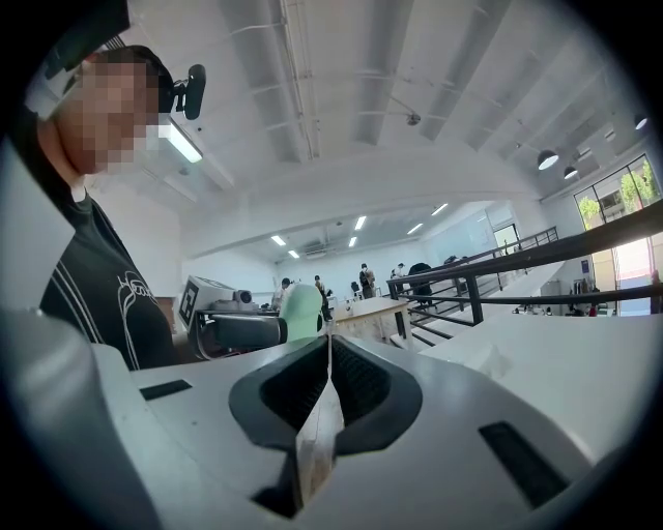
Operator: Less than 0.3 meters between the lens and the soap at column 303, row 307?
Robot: yes
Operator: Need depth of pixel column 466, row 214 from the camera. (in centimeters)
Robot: I'd estimate 468.8 centimeters.
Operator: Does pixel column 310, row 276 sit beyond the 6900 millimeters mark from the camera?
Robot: no
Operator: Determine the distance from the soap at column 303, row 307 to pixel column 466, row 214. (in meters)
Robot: Somewhere around 7.090 meters.
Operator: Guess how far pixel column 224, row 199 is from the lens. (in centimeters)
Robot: Looks like 255.7 centimeters.
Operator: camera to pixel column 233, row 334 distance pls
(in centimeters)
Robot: It's about 12.6 centimeters away.
